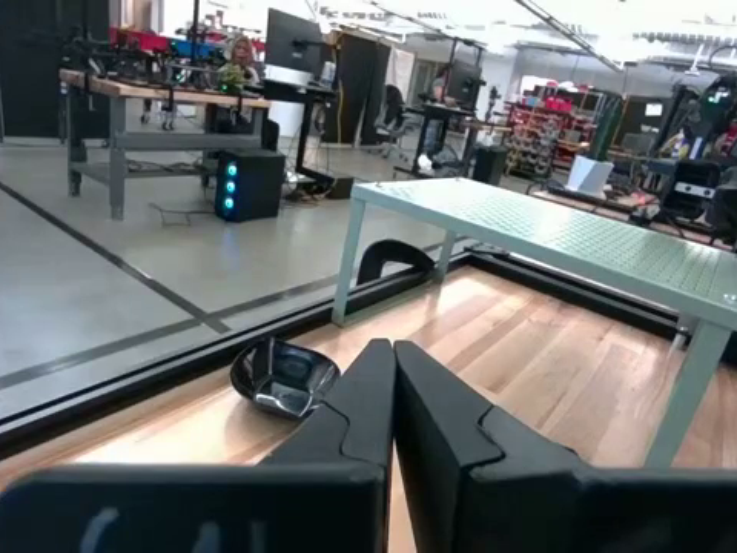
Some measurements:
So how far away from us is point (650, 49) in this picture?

4562mm

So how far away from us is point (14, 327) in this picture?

1939mm

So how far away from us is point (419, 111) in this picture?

4996mm

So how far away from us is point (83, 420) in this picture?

329mm

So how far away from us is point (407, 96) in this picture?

5047mm

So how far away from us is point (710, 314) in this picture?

326mm

